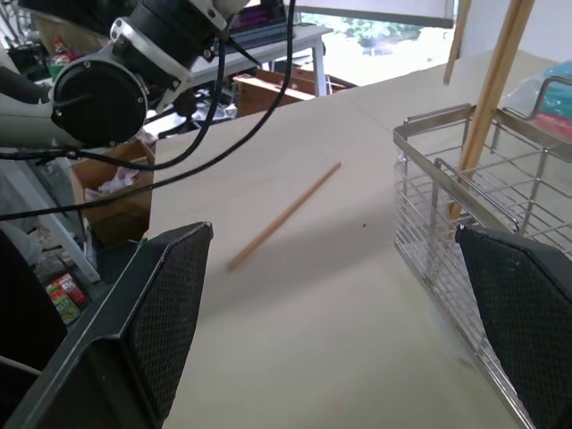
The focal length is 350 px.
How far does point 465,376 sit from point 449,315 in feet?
0.163

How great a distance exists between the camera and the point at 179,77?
0.925 feet

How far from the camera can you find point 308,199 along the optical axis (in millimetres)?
474

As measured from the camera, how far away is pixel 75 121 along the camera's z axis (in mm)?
269

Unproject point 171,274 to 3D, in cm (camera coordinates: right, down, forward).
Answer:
(-2.3, 1.2, 7.2)

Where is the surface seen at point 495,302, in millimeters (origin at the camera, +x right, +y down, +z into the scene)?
(51, 21, 83)

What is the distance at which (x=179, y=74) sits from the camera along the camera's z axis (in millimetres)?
280

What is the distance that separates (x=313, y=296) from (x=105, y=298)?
29.8 cm

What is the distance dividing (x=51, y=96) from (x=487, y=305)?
1.001 ft

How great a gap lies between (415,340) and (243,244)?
218 mm

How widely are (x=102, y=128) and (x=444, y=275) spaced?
30.0 cm

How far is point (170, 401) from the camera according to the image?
0.229 ft

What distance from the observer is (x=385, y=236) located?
392 mm

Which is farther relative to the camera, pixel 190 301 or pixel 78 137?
pixel 78 137

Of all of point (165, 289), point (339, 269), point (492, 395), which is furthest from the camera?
point (339, 269)

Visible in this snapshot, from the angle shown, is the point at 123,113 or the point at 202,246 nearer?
the point at 202,246

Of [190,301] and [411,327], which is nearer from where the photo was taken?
[190,301]

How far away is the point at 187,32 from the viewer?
0.877 feet

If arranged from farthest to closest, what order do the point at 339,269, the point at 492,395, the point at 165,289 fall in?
the point at 339,269
the point at 492,395
the point at 165,289

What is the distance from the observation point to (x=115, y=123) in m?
0.273

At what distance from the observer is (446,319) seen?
0.297 metres

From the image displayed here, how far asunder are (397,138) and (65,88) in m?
0.250

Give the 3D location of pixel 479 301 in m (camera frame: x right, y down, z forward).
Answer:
(0.051, 0.023, 0.090)
